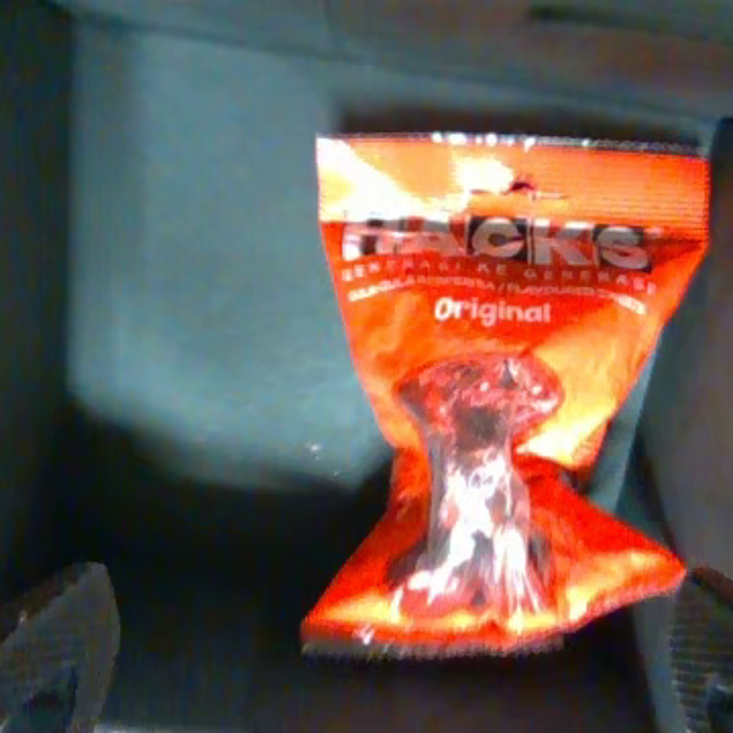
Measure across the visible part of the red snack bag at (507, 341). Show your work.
True size ≈ 14.2 cm
Opposite edges: (497, 653), (514, 140)
Apparent size = √((514 - 497)² + (653 - 140)²) = 513 px
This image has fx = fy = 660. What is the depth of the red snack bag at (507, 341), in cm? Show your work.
Depth = focal length × true size / apparent size = 660 × 14.2 / 513 = 18.3 cm
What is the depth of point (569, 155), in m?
0.18
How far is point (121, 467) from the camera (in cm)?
22.9
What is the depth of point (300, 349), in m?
0.22
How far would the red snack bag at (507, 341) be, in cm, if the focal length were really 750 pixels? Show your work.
Depth = focal length × true size / apparent size = 750 × 14.2 / 513 = 20.8 cm
